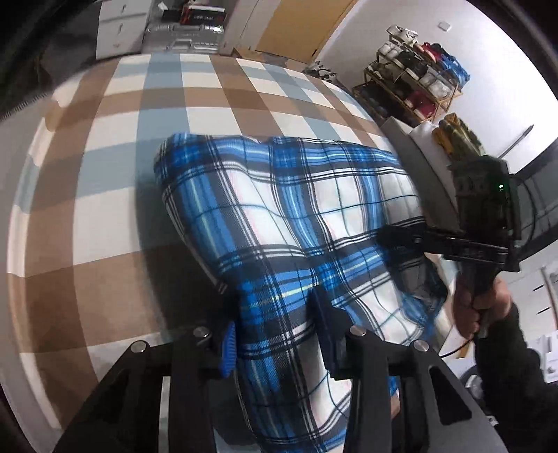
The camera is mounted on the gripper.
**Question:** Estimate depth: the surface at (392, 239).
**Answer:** 208mm

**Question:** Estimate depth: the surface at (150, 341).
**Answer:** 106mm

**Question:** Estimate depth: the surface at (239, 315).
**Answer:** 99mm

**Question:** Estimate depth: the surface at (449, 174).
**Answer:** 357mm

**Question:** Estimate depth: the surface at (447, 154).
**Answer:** 347mm

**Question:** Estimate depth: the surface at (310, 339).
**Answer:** 106mm

